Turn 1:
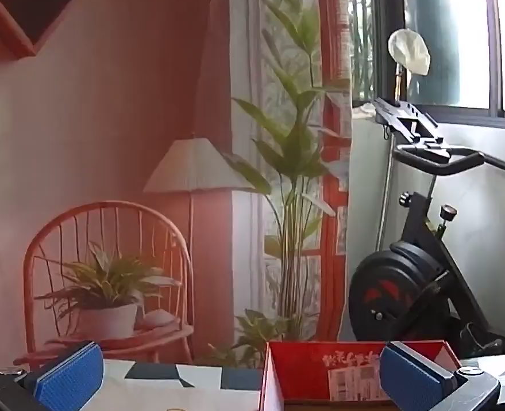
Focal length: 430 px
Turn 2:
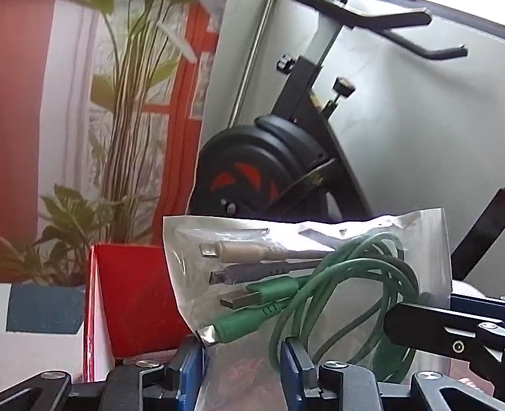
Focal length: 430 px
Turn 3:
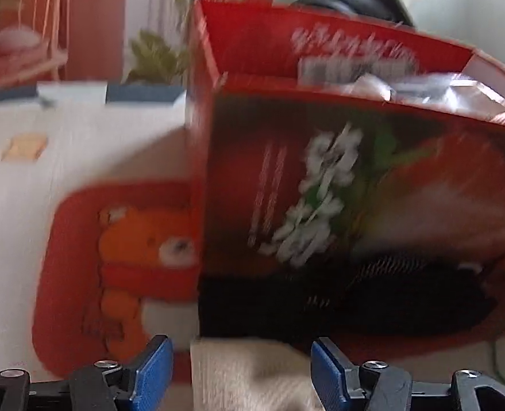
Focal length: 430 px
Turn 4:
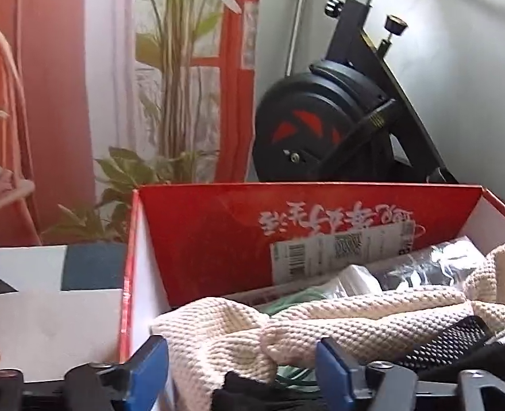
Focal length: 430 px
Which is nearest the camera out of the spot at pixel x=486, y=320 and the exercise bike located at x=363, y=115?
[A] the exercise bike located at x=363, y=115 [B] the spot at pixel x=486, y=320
[B] the spot at pixel x=486, y=320
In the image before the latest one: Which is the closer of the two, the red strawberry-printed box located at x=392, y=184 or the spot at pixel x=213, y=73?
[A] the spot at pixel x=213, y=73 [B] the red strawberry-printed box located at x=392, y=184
[A] the spot at pixel x=213, y=73
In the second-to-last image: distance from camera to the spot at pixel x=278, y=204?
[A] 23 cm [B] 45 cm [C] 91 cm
[A] 23 cm
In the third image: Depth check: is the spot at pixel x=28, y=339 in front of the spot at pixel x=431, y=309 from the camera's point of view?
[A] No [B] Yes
[B] Yes
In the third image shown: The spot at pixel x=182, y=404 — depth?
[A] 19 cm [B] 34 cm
[A] 19 cm
